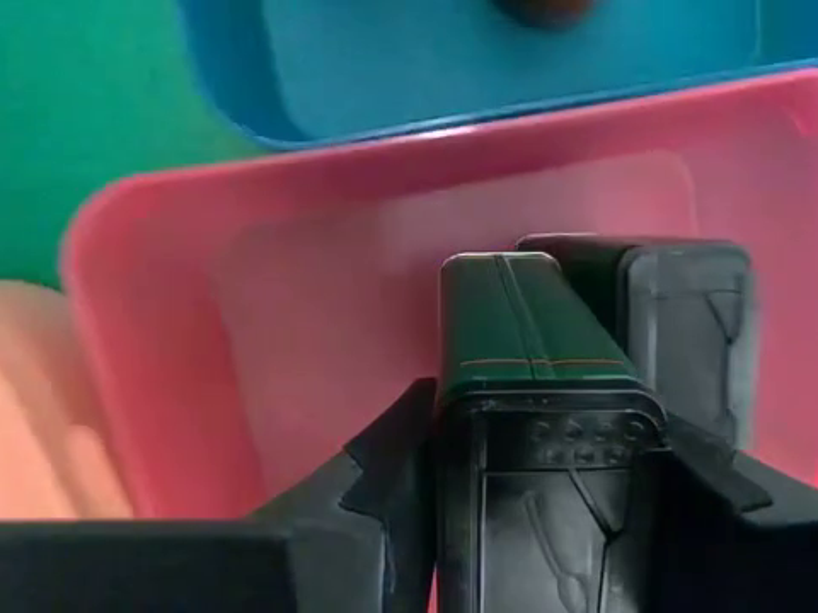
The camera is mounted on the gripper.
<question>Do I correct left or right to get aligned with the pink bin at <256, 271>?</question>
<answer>Left</answer>
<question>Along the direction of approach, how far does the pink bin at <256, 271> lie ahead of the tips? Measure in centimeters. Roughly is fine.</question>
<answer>7 cm</answer>
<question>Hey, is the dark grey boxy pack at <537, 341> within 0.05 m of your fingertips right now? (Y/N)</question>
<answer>Y</answer>
